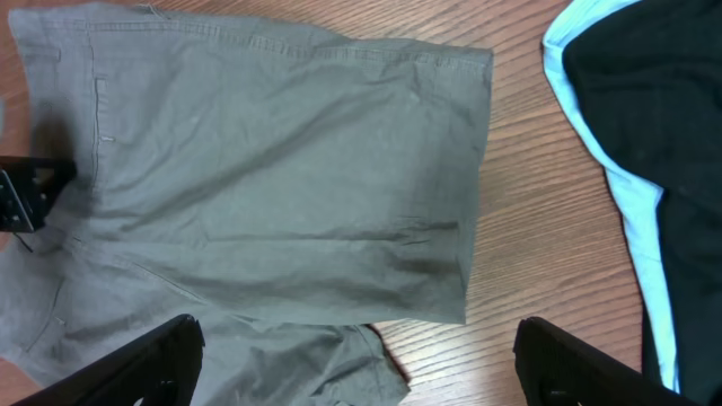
Moving the black garment located at (643, 61) over to the grey trousers located at (274, 140) requires a horizontal shift in the frame to the left.
Sliding the black garment located at (643, 61) over to the grey trousers located at (274, 140) would move it in the image in this vertical direction: down.
